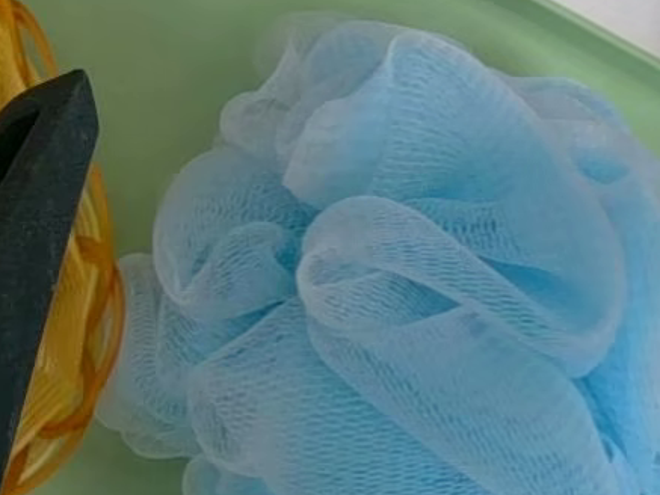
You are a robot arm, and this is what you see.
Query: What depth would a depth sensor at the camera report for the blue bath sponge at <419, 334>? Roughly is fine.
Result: 17 cm
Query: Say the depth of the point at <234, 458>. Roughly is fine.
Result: 19 cm
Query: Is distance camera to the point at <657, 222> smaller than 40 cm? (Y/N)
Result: Y
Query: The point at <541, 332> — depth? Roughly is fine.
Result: 17 cm
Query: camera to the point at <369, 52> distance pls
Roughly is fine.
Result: 19 cm
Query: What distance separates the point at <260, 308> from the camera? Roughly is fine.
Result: 20 cm
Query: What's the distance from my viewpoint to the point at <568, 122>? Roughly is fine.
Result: 20 cm
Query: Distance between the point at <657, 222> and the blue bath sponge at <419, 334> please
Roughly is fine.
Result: 5 cm
